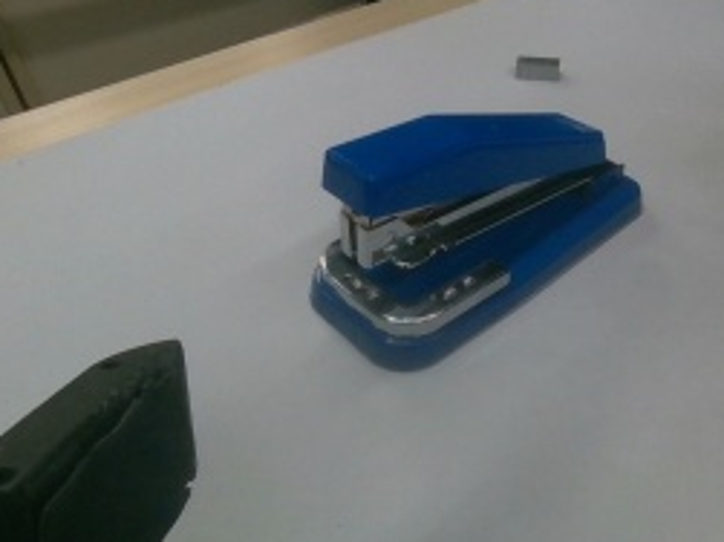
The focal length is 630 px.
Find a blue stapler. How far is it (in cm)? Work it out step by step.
Location: (483, 197)
Edge pixels: (316, 302), (573, 121)
Size in pixels = √((573 − 316)² + (302 − 121)²) = 314 px
True size ≈ 11.3 cm
Depth = focal length × true size ÷ size in pixels = 630 × 11.3 ÷ 314 = 22.7 cm
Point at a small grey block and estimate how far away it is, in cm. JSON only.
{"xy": [535, 67], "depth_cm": 34.1}
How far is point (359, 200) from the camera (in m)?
0.172
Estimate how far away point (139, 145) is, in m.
0.302
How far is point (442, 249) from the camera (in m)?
0.200
